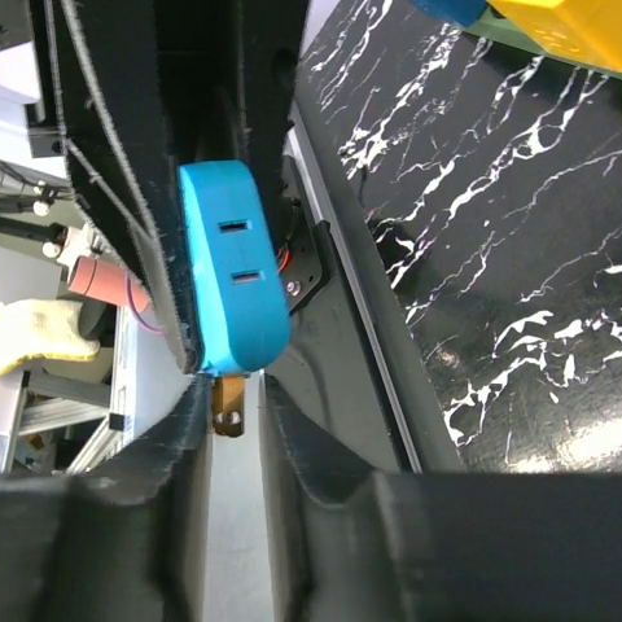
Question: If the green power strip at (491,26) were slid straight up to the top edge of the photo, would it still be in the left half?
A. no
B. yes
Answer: A

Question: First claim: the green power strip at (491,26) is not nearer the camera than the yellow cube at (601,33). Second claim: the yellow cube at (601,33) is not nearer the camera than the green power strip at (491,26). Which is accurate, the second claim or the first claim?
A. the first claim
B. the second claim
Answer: A

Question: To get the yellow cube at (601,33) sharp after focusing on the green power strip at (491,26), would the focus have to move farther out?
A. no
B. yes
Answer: A

